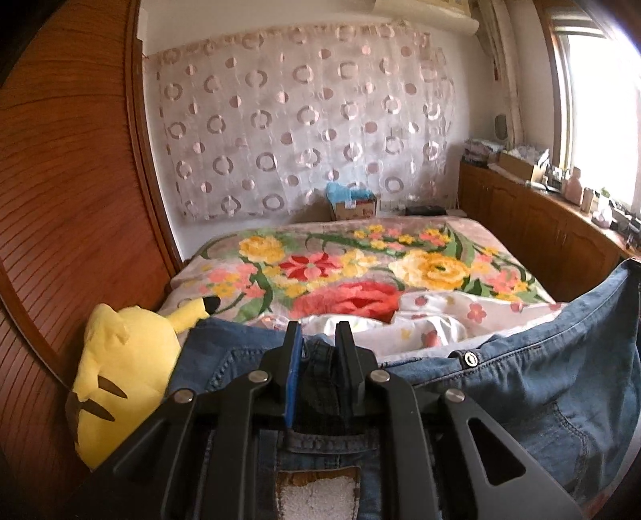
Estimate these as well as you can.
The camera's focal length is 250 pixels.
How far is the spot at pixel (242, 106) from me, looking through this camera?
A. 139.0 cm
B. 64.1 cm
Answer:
A
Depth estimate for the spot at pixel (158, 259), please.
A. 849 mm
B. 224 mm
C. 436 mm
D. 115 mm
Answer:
A
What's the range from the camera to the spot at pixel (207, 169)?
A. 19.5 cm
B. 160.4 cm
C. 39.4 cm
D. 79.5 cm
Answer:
B
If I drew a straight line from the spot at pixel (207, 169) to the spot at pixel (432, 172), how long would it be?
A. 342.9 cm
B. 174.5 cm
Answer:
B
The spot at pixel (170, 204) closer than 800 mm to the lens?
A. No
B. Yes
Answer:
A
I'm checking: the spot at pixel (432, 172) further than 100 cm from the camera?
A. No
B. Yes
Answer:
B
